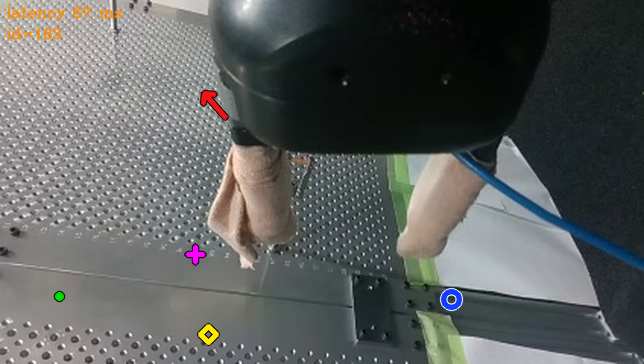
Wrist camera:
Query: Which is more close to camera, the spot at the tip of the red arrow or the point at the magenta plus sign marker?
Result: The point at the magenta plus sign marker.
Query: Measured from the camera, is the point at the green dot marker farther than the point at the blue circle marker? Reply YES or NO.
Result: NO.
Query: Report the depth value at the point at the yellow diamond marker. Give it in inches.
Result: 20.5 inches.
